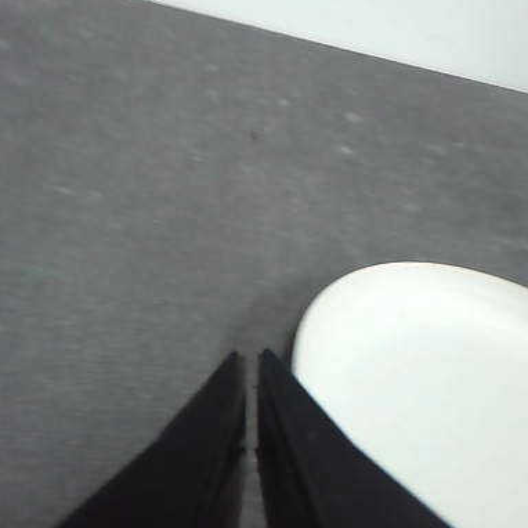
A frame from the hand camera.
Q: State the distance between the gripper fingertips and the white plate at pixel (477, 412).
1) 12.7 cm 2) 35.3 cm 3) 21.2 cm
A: 3
